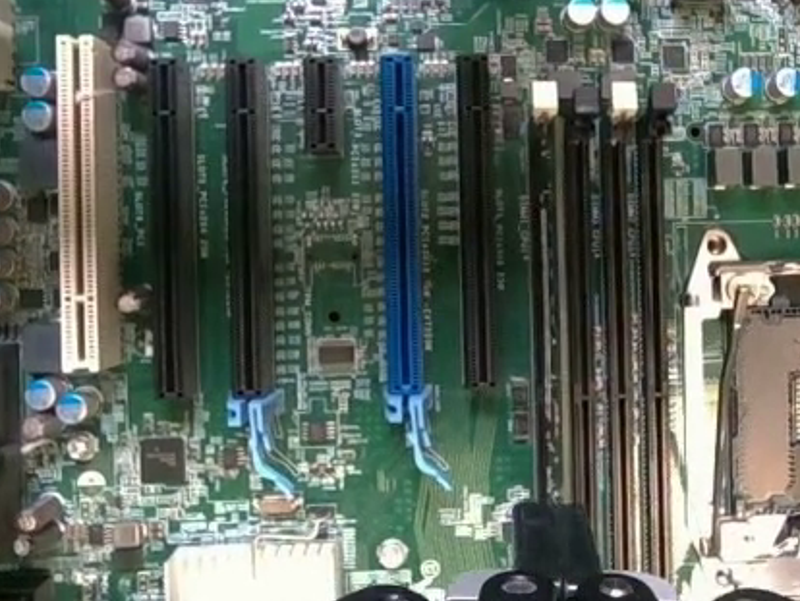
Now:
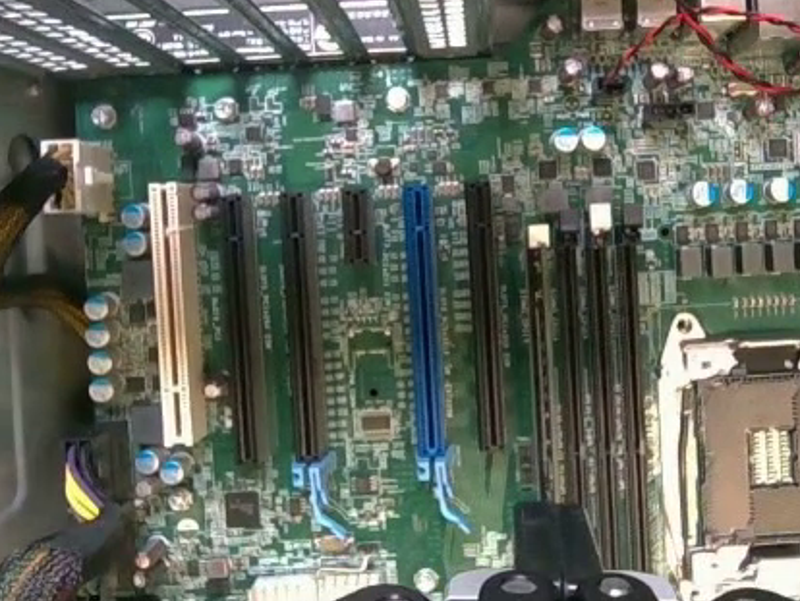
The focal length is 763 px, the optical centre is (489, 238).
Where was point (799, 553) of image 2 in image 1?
out of view
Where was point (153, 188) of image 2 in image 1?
[62, 41]
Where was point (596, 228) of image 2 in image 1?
[618, 113]
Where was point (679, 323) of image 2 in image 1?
[709, 242]
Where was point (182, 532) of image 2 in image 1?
[84, 488]
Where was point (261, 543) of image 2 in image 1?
[185, 504]
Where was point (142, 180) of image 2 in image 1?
[50, 39]
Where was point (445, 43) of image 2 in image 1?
out of view
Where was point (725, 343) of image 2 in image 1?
[765, 266]
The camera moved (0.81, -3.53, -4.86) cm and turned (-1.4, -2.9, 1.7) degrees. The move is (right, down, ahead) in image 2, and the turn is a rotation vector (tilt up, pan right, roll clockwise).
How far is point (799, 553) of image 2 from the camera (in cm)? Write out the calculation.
In image 1: out of view, so can't triangulate
Depth ≈ 26.0 cm
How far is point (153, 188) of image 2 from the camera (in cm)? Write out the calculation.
In image 1: (62, 41)
Lens distortion: small
Corrected for the turn = (62, 41) rotated by (1.4, 2.9, -1.7) degrees = (103, 38)
Parallax in y = 38 − 188 = -150 px
Pixels from centre = 38 − 238 = -200 px
Depth = (focal length × move down − pixels from centre × move ahead) ÷ parallax = (763 × (-3.53) − (-200) × (-4.86)) ÷ (-150) = (-2693.39 − 972) ÷ (-150) = -3665.39 ÷ (-150) = 24.4 cm
